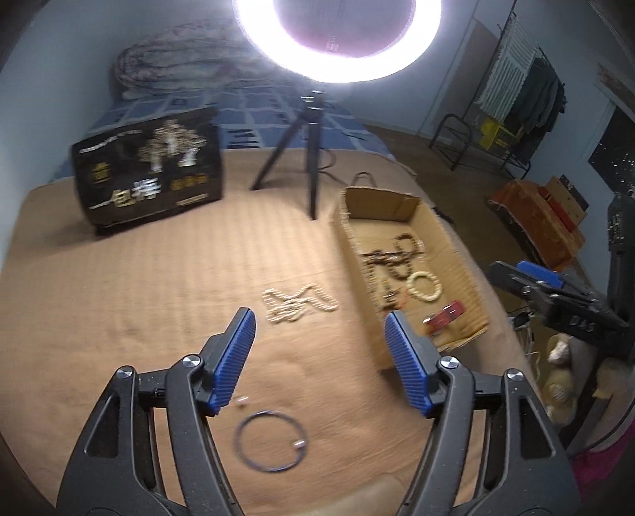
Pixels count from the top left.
the black tripod at (313, 152) camera distance = 35 centimetres
pixel (392, 178) camera distance = 56 centimetres
pixel (328, 402) camera distance = 22 centimetres
the black printed box at (151, 166) camera distance = 27 centimetres
pixel (221, 430) camera distance = 18 centimetres
pixel (447, 279) camera distance = 35 centimetres
